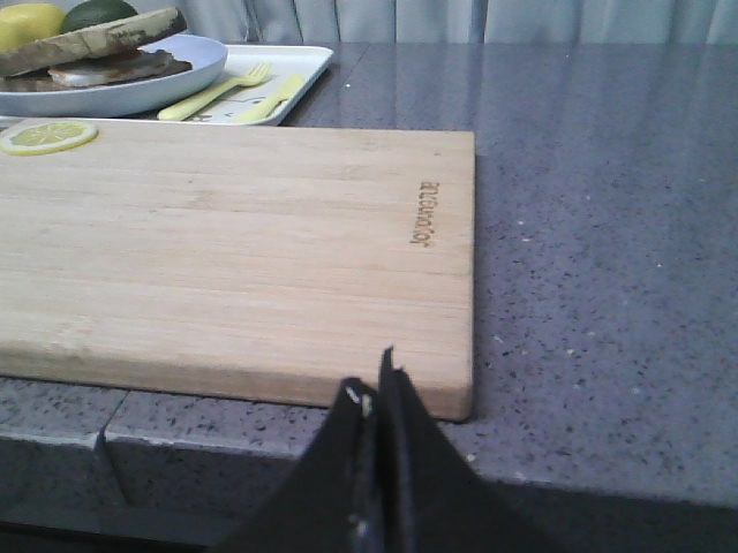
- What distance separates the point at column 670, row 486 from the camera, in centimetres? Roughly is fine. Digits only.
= 17
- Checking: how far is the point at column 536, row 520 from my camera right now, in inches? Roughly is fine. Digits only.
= 7
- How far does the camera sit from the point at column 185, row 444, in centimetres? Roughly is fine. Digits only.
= 19
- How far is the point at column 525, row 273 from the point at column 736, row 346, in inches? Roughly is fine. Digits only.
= 3
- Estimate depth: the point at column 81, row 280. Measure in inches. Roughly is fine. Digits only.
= 9
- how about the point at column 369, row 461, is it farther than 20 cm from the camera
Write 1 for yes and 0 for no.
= 0
